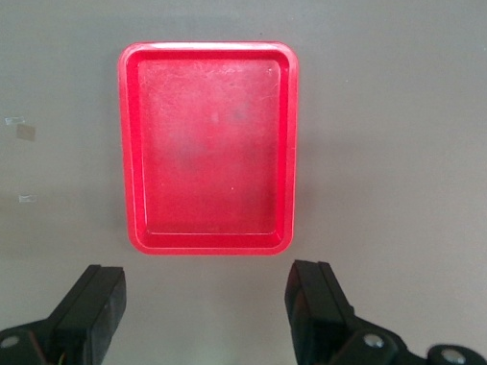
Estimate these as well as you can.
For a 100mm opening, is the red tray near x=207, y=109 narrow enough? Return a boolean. false
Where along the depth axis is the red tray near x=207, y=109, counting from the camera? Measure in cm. around 58.2cm
